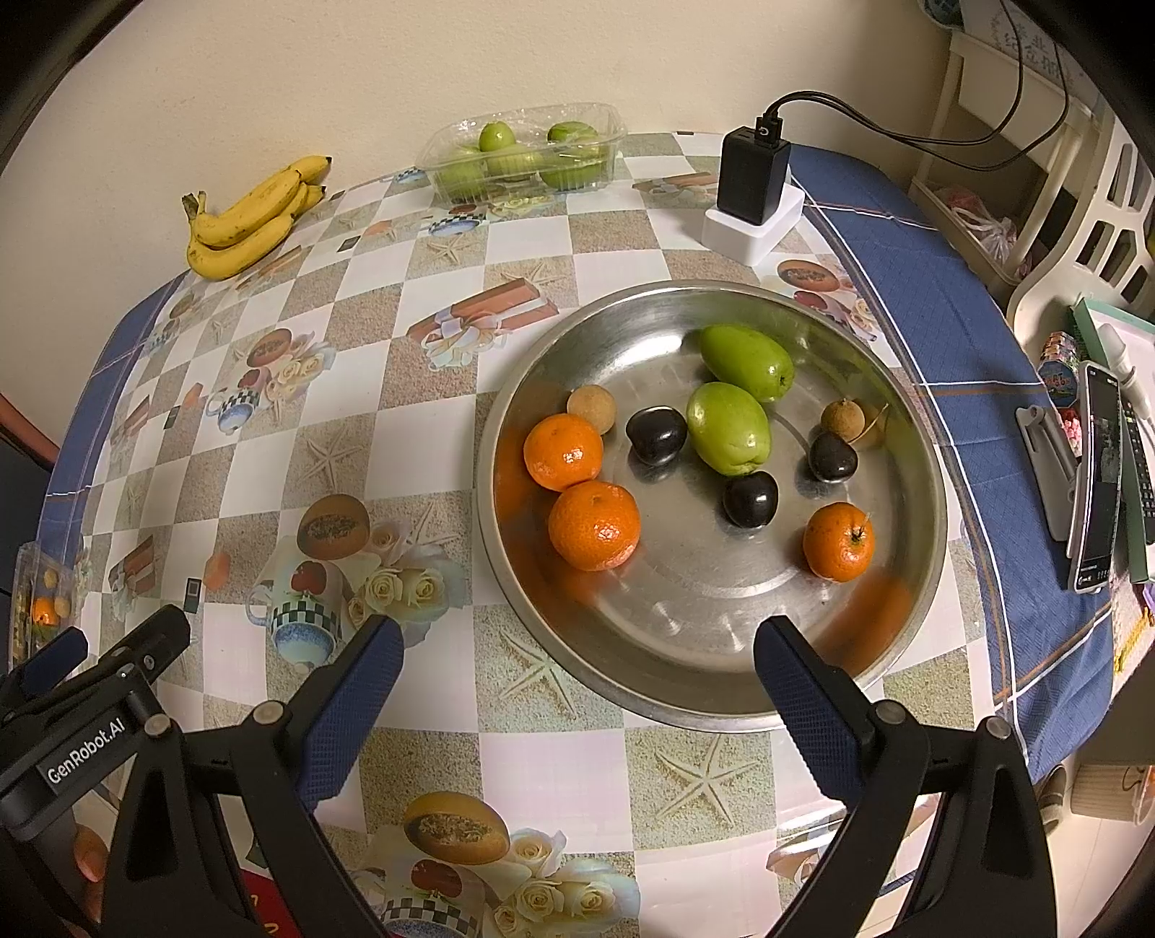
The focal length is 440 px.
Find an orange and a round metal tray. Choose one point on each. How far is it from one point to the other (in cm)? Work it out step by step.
Orange: pixel (595, 522), depth ≈ 18.3 cm
Round metal tray: pixel (659, 633), depth ≈ 19.4 cm
Offset across the image ≈ 6.0 cm
Depth offset = 19.4 - 18.3 = 1.1 cm
Straight-line distance = sqrt(offset across the image^2 + depth offset^2) = sqrt(6.0^2 + 1.1^2) = 6.1 cm
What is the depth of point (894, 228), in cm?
30.5
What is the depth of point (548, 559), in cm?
20.0
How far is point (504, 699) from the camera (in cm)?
18.7
